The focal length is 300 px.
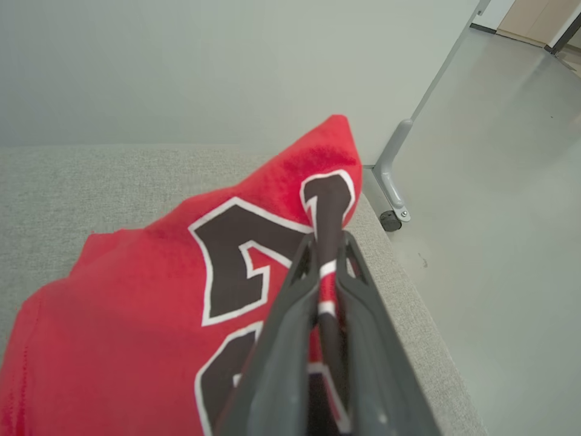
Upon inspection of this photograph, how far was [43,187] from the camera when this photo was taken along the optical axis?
25.7cm

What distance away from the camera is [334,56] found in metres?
0.57

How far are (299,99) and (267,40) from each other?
134 mm

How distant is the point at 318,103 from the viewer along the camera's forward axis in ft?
2.11

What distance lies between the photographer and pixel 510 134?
147.6 centimetres

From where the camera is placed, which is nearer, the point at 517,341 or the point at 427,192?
the point at 517,341

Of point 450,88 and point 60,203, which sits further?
point 450,88

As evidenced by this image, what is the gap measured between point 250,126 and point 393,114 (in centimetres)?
35.6

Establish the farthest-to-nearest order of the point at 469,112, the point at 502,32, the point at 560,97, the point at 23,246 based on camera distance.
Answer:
the point at 502,32 → the point at 560,97 → the point at 469,112 → the point at 23,246

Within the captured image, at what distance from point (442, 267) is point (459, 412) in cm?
61.7

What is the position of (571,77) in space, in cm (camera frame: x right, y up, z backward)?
(261.3, 131.8, -247.0)

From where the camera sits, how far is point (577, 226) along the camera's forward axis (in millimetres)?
1110

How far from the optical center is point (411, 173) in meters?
1.05

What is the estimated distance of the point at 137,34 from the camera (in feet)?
1.52

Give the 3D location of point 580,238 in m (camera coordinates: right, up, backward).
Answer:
(1.157, -0.082, -1.071)

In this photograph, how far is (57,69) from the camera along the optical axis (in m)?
0.48

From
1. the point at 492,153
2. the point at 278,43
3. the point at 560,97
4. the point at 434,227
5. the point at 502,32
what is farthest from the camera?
the point at 502,32

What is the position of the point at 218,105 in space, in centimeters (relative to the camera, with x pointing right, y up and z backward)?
(-13.9, 21.7, -58.7)

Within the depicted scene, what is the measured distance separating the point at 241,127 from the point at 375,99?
312mm

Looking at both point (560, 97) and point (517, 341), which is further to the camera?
point (560, 97)

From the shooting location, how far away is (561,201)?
47.12 inches

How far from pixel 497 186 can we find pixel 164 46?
1270mm

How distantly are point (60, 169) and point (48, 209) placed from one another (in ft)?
0.16
